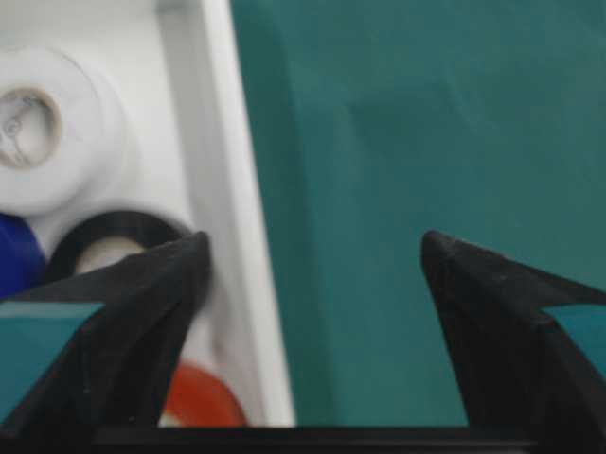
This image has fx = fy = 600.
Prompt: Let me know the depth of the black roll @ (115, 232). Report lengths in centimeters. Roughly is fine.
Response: 26

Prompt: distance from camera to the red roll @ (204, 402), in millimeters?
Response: 251

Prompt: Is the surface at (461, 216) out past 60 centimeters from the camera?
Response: no

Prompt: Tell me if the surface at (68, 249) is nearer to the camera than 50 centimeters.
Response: yes

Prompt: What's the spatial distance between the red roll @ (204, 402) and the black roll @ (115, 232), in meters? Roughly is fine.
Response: 0.08

